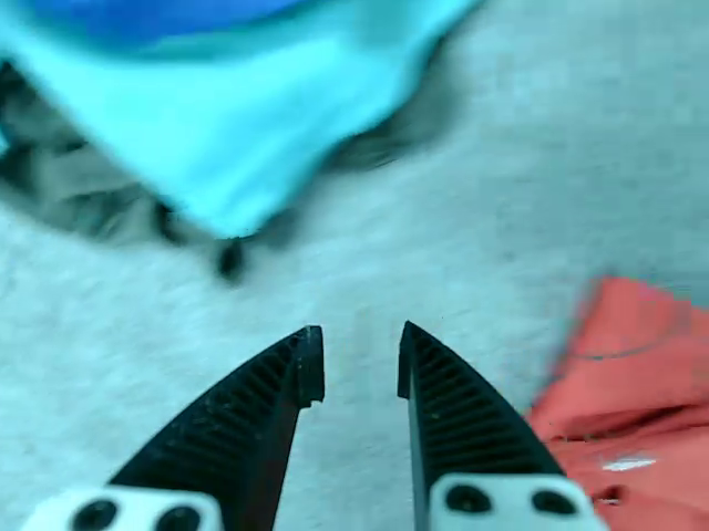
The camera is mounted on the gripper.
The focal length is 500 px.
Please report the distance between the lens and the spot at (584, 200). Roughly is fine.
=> Approximately 20cm.
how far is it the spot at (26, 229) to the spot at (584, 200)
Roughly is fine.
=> Approximately 23cm.
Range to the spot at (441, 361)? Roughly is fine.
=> Approximately 11cm.
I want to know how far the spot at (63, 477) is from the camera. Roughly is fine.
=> Approximately 25cm.
